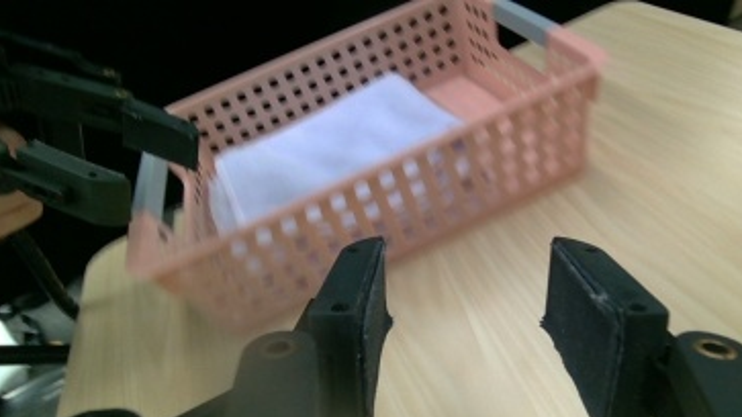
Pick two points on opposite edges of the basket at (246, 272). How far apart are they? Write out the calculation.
Real size ≈ 29.4 cm
Edge pixels: (127, 257), (583, 41)
Size in pixels = √((583 − 127)² + (257 − 41)²) = 505 px
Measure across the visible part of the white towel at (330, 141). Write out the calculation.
Real size ≈ 19.6 cm
Edge pixels: (211, 197), (426, 98)
Size in pixels = √((426 − 211)² + (197 − 98)²) = 237 px
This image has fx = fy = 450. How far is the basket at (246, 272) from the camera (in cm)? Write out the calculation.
Distance = focal length × real size / size in pixels = 450 × 29.4 / 505 = 26.2 cm
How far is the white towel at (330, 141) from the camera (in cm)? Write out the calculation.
Distance = focal length × real size / size in pixels = 450 × 19.6 / 237 = 37.2 cm
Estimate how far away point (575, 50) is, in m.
0.27
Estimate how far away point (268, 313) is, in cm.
28.3
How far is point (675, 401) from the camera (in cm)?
6.9
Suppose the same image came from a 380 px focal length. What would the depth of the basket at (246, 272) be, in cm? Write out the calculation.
Distance = focal length × real size / size in pixels = 380 × 29.4 / 505 = 22.1 cm
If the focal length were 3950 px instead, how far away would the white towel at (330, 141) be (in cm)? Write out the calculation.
Distance = focal length × real size / size in pixels = 3950 × 19.6 / 237 = 326.7 cm
